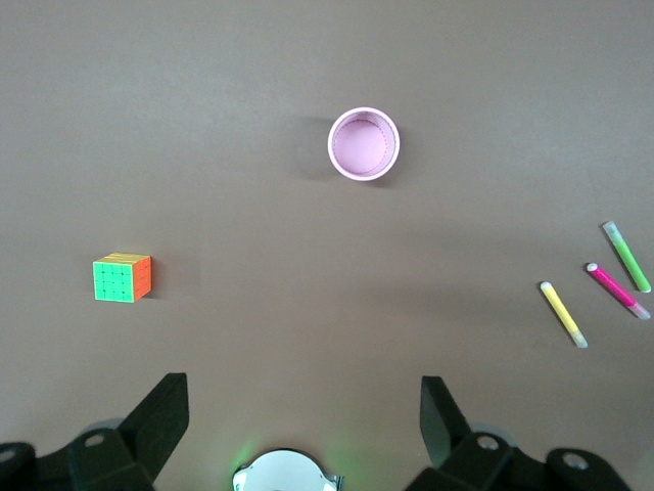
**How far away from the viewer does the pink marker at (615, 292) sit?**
roughly 62.1 centimetres

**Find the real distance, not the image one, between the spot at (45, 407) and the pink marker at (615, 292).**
roughly 99.0 centimetres

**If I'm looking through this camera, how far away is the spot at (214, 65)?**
roughly 57.3 centimetres

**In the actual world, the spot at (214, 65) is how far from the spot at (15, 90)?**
roughly 30.3 centimetres

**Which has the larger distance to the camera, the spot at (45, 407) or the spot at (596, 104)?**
the spot at (45, 407)

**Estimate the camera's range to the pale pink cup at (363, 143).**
roughly 58.4 centimetres

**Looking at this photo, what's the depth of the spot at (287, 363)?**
roughly 67.1 centimetres

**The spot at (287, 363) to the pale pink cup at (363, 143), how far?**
roughly 38.0 centimetres

